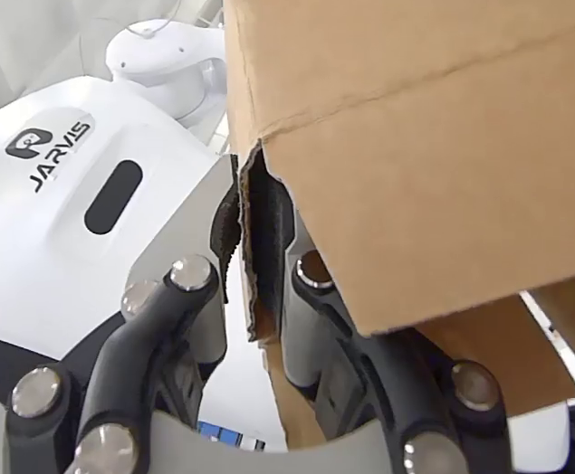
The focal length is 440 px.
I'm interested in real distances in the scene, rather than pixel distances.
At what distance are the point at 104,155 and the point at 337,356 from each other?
314 mm

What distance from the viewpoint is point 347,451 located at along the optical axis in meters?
0.066

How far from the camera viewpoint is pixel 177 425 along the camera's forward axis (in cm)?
6.7

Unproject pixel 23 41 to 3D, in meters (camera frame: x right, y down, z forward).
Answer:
(-2.503, -1.801, 3.754)

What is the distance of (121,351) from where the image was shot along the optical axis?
7.3 cm

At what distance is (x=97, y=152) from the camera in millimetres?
338

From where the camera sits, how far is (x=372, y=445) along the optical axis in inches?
2.64

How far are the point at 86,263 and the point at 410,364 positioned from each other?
29.9 cm

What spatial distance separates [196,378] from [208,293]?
1.7 centimetres

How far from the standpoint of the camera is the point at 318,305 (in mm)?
81

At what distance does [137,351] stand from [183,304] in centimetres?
1.2

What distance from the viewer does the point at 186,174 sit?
38.2cm

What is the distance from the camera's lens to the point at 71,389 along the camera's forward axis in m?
0.070

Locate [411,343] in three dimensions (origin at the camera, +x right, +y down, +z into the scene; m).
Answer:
(0.021, 0.019, 0.079)

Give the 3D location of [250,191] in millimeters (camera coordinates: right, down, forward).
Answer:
(-11, -12, 116)

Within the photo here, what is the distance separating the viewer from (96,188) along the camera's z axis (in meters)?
0.333
